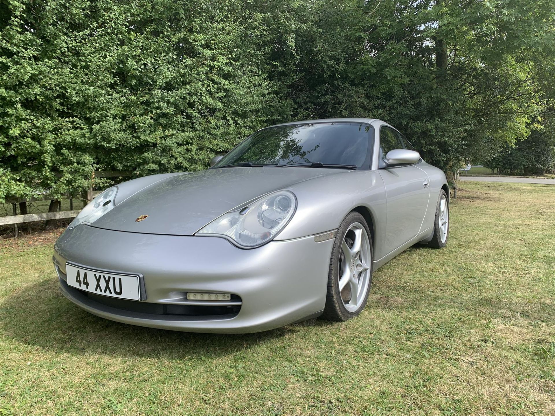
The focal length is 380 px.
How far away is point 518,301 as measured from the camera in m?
2.67

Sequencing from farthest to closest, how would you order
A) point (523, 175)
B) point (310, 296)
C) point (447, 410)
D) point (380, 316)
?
point (523, 175), point (380, 316), point (310, 296), point (447, 410)

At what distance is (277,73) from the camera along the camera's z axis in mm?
9859

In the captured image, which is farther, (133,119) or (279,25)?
(279,25)

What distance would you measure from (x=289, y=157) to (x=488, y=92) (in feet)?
33.0

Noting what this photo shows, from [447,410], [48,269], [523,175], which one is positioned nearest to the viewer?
[447,410]

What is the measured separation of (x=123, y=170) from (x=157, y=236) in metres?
4.69

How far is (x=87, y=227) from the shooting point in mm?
2332

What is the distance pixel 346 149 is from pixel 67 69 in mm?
4253

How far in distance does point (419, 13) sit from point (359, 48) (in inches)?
64.5

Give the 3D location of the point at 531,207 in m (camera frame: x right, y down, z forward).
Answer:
(5.44, -0.01, 8.20)

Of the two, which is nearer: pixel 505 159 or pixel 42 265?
pixel 42 265

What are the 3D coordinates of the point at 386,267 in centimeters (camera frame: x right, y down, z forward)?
(103, 56, 362)

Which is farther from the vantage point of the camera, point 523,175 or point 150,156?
point 523,175

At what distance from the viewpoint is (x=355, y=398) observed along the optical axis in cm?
162

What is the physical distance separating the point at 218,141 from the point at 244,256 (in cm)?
534

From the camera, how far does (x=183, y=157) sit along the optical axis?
645 cm

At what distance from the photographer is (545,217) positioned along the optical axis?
6.59 m

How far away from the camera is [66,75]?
16.8 feet

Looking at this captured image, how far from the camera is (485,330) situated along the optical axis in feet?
7.28

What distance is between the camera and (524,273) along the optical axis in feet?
10.8

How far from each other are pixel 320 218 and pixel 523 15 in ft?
29.3

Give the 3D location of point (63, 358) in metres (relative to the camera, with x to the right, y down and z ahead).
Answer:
(-1.08, 0.76, 1.93)
